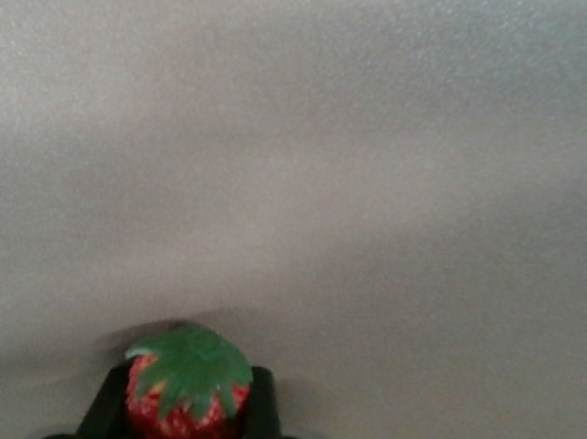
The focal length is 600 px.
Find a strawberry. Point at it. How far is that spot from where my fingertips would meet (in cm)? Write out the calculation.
Where the fingertips would meet: pixel (188, 426), depth ≈ 16.4 cm
Strawberry: pixel (188, 375), depth ≈ 13.3 cm
Ahead = object depth - fingertip depth = 13.3 - 16.4 = -3.1 cm
Right of the fingertips ≈ 0.2 cm
Down from the fingertips ≈ -2.3 cm
Total distance = √(ahead² + right² + down²) = √((-3.1)² + 0.2² + (-2.3)²) = 3.9 cm
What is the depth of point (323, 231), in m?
0.144
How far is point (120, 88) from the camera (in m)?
0.136
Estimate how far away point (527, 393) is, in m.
0.154
